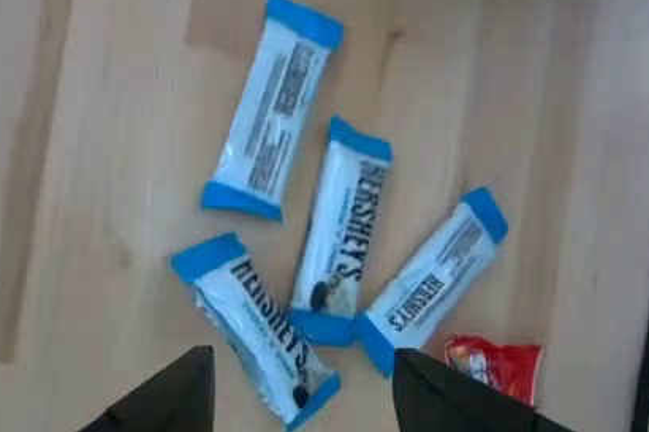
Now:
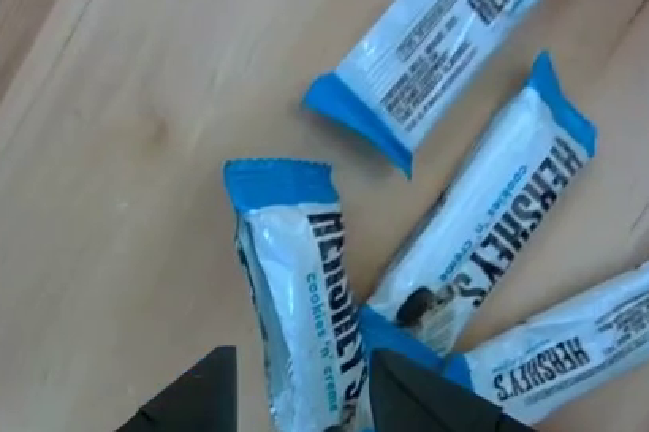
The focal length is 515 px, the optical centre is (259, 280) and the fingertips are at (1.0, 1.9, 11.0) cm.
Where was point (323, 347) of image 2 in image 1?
[269, 341]
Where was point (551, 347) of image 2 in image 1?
[418, 285]
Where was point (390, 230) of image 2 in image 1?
[287, 256]
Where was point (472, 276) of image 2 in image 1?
[346, 263]
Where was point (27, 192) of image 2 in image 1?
[61, 319]
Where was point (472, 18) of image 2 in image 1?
[279, 119]
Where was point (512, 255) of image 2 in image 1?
[366, 240]
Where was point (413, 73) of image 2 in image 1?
[259, 162]
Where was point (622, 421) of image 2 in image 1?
[492, 310]
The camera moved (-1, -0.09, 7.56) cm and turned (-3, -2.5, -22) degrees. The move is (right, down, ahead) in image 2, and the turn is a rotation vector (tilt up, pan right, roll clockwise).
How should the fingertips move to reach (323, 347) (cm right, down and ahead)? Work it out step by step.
Match in image 1: (269, 341)
Lens distortion: small
Corrected for the turn = (269, 341) rotated by (3, 2.5, 22) degrees = (272, 318)
Shift in x = 272 − 323 = -51 px
Pixels from centre = 272 − 259 = 13 px
Depth = (focal length × move right − pixels from centre × move ahead) / shift = (515 × (-1) − 13 × 7.56) / (-51) = (-515 − 98.28) / (-51) = -613.28 / (-51) = 12.0 cm
Right of the camera = (x − centre x) × depth / focal length = (323 − 259) × 12.0 / 515 = 1.5 cm
Down from the camera = (y − centre y) × depth / focal length = (347 − 280) × 12.0 / 515 = 1.6 cm
From the fingertips = (right, down, depth) − fingertips = (1.5, 1.6, 12.0) − (1.0, 1.9, 11.0) = (0.5, -0.3, 1.0) cm
Would closing now pinch that exact spot? maybe
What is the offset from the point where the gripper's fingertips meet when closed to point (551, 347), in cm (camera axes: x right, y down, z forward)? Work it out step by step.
Match in image 1: (418, 285)
Lens distortion: small
Corrected for the turn = (418, 285) rotated by (3, 2.5, 22) degrees = (433, 323)
Shift in x = 433 − 551 = -118 px
Pixels from centre = 433 − 259 = 174 px
Depth = (focal length × move right − pixels from centre × move ahead) / shift = (515 × (-1) − 174 × 7.56) / (-118) = (-515 − 1315.44) / (-118) = -1830.44 / (-118) = 15.5 cm
Right of the camera = (x − centre x) × depth / focal length = (551 − 259) × 15.5 / 515 = 8.8 cm
Down from the camera = (y − centre y) × depth / focal length = (347 − 280) × 15.5 / 515 = 2.0 cm
From the fingertips = (right, down, depth) − fingertips = (8.8, 2.0, 15.5) − (1.0, 1.9, 11.0) = (7.8, 0.1, 4.5) cm
Would closing now pinch that exact spot? no
